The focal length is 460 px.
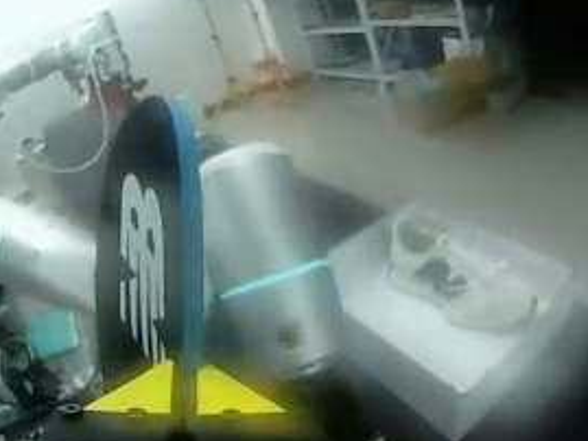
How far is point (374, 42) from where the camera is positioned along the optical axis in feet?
13.21

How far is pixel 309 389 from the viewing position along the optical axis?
13.81 inches

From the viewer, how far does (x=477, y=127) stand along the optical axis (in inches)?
122.73

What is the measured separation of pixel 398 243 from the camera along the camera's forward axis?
0.79 metres

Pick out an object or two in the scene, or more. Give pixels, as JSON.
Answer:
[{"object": "insole", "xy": [145, 263]}]

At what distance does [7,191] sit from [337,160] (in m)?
2.92

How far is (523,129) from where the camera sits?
9.499 feet

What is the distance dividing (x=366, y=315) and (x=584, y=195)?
6.552 ft

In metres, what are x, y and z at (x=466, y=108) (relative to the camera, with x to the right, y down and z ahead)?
(1.318, -0.800, 3.211)

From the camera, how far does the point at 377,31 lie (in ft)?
12.97

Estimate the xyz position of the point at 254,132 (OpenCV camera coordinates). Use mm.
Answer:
(-359, -823, 4246)

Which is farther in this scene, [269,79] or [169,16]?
[269,79]

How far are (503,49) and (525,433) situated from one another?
11.275ft

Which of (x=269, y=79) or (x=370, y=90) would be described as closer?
(x=370, y=90)

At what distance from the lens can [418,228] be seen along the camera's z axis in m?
0.80

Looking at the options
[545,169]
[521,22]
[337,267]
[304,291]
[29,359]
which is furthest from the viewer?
[521,22]

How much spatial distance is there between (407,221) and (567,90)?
3.34m

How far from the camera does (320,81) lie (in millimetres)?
5192
